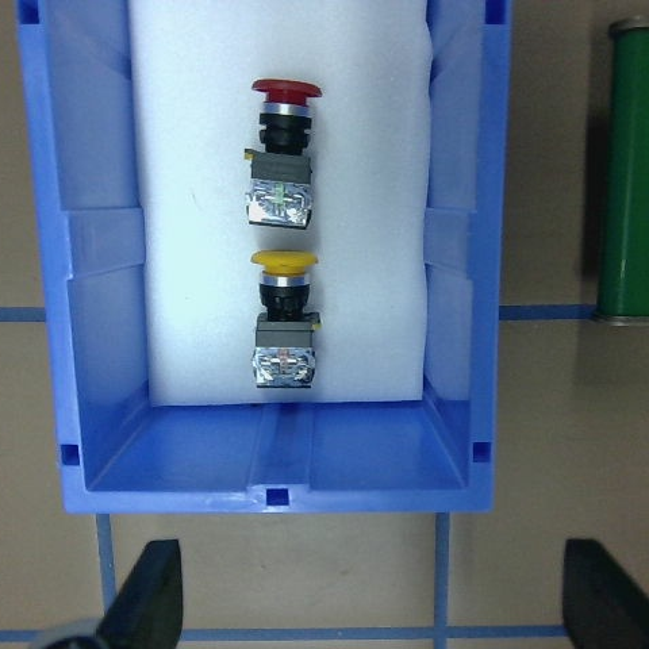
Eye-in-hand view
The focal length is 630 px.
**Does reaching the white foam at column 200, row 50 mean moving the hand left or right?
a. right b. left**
b

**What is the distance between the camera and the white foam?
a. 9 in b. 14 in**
b

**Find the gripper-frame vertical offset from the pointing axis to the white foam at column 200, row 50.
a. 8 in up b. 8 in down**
a

